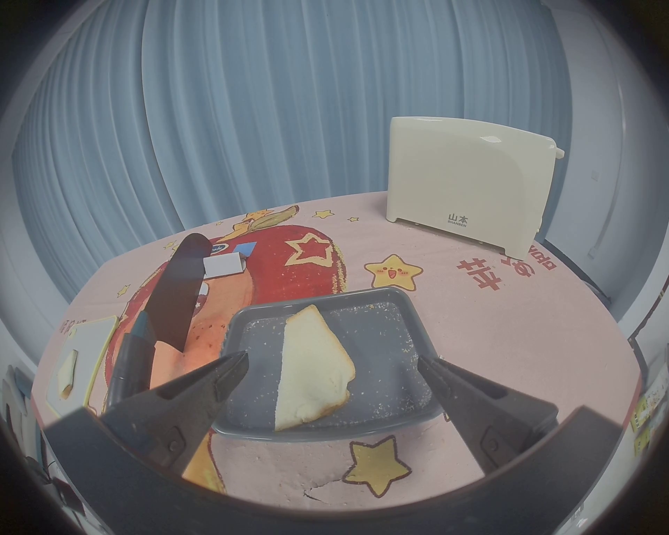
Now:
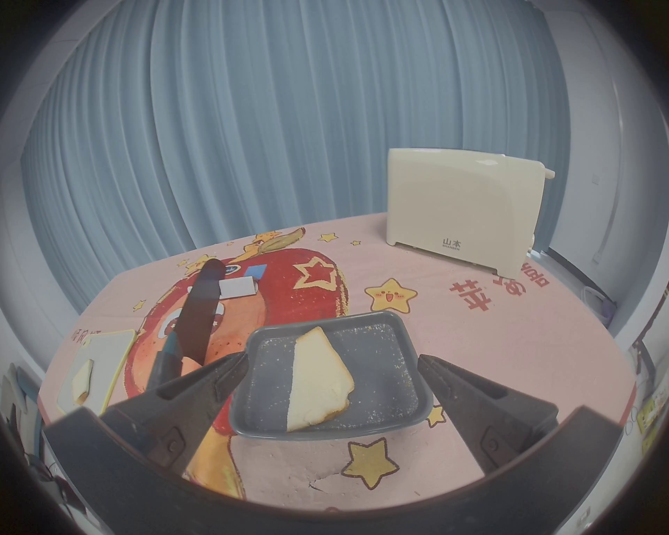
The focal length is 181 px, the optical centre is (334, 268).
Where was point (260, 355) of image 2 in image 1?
[245, 339]
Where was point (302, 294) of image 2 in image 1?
[294, 271]
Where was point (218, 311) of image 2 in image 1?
[202, 292]
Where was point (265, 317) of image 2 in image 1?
[252, 296]
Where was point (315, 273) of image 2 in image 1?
[309, 249]
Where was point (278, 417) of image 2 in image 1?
[265, 412]
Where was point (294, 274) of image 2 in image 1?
[286, 251]
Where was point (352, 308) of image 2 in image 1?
[351, 285]
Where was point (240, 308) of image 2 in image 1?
[225, 287]
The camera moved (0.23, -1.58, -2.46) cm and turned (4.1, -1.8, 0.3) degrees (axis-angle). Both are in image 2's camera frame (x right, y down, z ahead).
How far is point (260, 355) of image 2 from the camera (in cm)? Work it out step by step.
In image 1: (245, 339)
Lens distortion: too large to triangulate
Depth by eye: about 16.3 cm
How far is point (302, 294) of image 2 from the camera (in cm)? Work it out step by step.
In image 1: (294, 271)
Lens distortion: small
With the camera's turn undone = (294, 271) rotated by (-4.1, 1.8, -0.3) degrees = (300, 284)
Disparity in y = 284 - 294 = -10 px
Pixels from centre = 284 - 268 = 16 px
Depth = (focal length * move down - pixels from centre * move ahead) / disparity = (181 * (-1.58) - 16 * (-2.46)) / (-10) = (-285.98 - (-39.36)) / (-10) = -246.62 / (-10) = 24.7 cm
